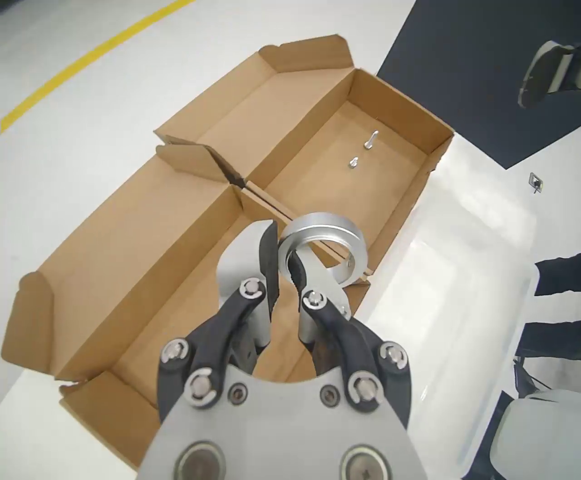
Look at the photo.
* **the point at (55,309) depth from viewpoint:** 0.30m.
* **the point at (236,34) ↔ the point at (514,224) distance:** 1.90m.
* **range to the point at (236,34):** 1.42m.
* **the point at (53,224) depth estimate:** 0.97m.
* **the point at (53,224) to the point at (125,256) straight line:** 1.12m.
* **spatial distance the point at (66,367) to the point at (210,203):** 0.25m.
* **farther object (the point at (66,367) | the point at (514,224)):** The point at (514,224).
